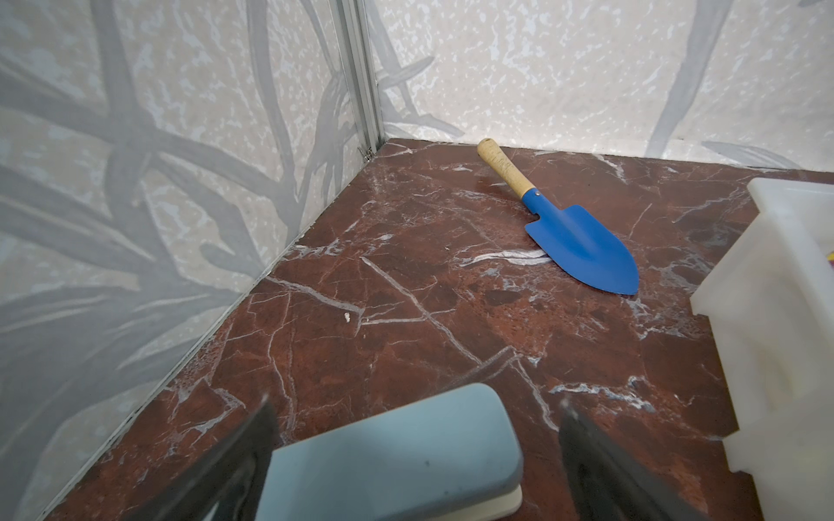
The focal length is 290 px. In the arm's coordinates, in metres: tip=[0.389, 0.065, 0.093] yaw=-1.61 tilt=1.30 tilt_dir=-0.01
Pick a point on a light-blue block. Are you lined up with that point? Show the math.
Light-blue block: at (392, 455)
Spot straight below the gripper: (418, 451)
Error right in the image ≈ -0.010 m
Error up in the image ≈ 0.000 m
Image right, in the arm's axes = (cos(yaw), sin(yaw)) = (cos(-1.61), sin(-1.61)) = (-0.039, -0.999)
Image up, in the arm's axes = (-sin(yaw), cos(yaw)) = (0.999, -0.039)
Move = error right × image right + error up × image up = -0.010 × (-0.039, -0.999) + 0.000 × (0.999, -0.039) = (0.000, 0.010) m
Goal = tip + move = (0.389, 0.065) + (0.000, 0.010) = (0.389, 0.075) m
Length of the move = √(0.000² + 0.010²) = 0.010 m
Lined up (within 0.02 m)? 0.010 < 0.02, so yes
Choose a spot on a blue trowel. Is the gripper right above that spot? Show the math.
Blue trowel: at (582, 243)
Spot straight below the gripper: (418, 451)
Error right in the image ≈ 0.139 m
Error up in the image ≈ 0.156 m
Image right, in the arm's axes = (cos(yaw), sin(yaw)) = (cos(-1.61), sin(-1.61)) = (-0.039, -0.999)
Image up, in the arm's axes = (-sin(yaw), cos(yaw)) = (0.999, -0.039)
Move = error right × image right + error up × image up = 0.139 × (-0.039, -0.999) + 0.156 × (0.999, -0.039) = (0.150, -0.145) m
Goal = tip + move = (0.389, 0.065) + (0.150, -0.145) = (0.539, -0.080) m
Length of the move = √(0.150² + (-0.145)²) = 0.209 m
Lined up (within 0.02 m)? 0.209 ≥ 0.02, so no
